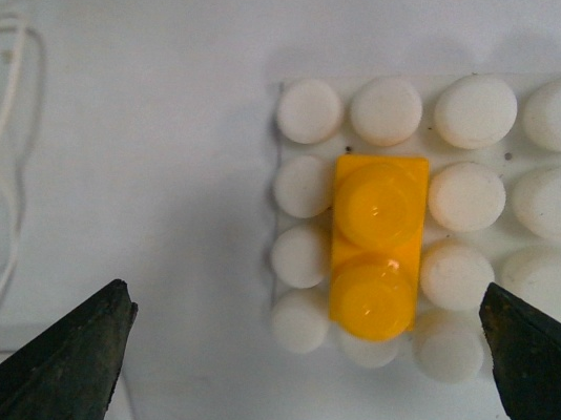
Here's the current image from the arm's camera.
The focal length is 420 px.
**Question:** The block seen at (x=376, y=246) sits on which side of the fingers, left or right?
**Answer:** Right.

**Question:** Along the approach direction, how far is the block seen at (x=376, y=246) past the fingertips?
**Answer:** 0.034 m.

